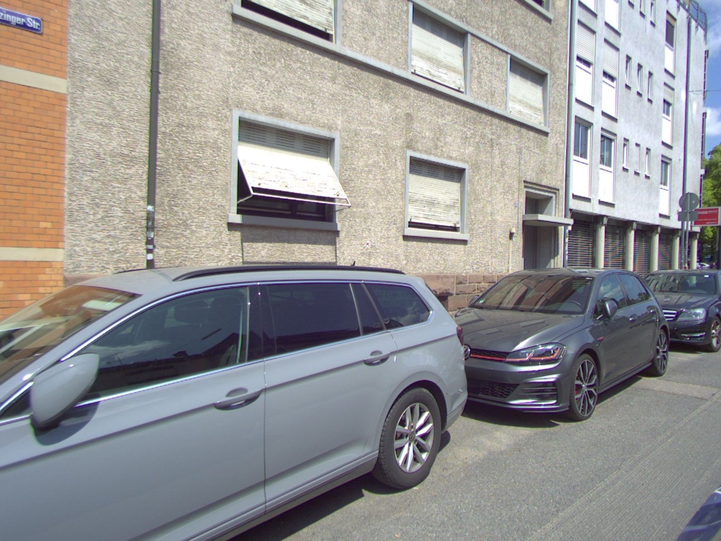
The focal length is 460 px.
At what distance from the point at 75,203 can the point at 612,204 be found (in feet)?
50.1

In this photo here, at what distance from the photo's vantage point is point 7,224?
5215 mm

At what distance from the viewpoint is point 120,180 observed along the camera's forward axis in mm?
5905

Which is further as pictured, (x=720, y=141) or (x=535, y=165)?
(x=720, y=141)

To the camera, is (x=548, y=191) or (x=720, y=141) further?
(x=720, y=141)

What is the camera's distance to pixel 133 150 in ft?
19.7

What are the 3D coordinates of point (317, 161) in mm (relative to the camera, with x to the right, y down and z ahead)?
(-749, -1807, 7898)

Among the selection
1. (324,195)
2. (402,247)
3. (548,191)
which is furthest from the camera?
(548,191)

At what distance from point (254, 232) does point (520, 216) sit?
7.43m

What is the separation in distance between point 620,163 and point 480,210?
7893 mm

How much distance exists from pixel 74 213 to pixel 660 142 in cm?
1966

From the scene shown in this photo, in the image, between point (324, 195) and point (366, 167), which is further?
point (366, 167)

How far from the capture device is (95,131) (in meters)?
5.71

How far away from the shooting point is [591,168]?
47.1 feet

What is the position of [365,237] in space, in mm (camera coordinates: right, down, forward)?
(103, -593, 8561)

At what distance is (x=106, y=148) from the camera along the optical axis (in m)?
5.78

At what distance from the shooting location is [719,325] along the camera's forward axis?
26.4 feet

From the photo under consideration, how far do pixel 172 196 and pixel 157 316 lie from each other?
3425 mm

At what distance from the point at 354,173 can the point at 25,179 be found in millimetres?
4875

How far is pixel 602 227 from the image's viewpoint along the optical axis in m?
18.6

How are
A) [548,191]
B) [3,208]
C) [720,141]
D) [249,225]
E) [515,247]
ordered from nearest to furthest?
[3,208] → [249,225] → [515,247] → [548,191] → [720,141]

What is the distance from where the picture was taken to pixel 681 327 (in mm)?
7955

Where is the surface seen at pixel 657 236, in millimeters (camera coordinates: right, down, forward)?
(11757, -1321, 18243)
